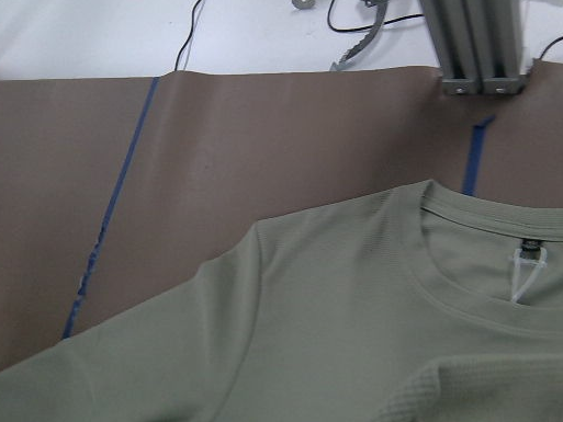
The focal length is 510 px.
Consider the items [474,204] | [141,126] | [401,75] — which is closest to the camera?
[474,204]

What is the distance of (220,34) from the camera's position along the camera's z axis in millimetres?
782

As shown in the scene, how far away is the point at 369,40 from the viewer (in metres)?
0.633

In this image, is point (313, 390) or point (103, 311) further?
point (103, 311)

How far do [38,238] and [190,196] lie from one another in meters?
0.226

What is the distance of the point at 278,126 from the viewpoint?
0.534 m

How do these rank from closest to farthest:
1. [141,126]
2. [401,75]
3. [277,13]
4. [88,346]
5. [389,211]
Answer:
1. [389,211]
2. [401,75]
3. [88,346]
4. [141,126]
5. [277,13]

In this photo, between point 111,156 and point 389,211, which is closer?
point 389,211

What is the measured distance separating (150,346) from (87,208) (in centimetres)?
20.7

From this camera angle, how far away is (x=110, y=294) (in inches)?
22.03

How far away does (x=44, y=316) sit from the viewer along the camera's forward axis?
594 mm

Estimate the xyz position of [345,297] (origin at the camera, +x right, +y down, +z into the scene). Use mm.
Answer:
(55, 75, 435)

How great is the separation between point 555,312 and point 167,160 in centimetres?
42.5

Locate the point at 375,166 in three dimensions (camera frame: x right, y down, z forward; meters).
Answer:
(0.087, -0.042, 0.466)

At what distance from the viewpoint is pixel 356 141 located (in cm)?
48.5

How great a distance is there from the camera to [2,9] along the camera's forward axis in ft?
3.698

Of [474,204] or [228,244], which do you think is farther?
[228,244]

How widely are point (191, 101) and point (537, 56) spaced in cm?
38.7

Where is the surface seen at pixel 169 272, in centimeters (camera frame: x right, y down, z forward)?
(-11.6, 6.4, 53.3)

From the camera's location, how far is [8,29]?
1.084 meters

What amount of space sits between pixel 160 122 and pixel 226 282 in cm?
23.3

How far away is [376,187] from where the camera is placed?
45.8 centimetres

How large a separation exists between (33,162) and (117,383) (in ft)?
1.149
